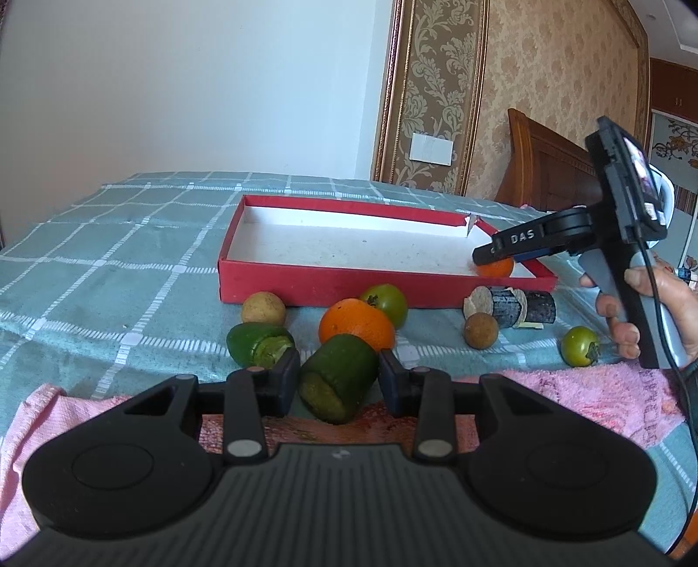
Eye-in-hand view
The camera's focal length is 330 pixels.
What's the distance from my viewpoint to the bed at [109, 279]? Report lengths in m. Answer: 0.228
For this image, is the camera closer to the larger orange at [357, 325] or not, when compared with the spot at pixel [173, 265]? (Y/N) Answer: Y
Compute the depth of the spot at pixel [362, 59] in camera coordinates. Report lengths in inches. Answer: 32.9
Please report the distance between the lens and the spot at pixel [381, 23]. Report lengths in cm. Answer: 75.5
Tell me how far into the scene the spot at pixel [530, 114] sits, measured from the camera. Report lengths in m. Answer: 1.139
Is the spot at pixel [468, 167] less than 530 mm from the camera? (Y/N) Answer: N
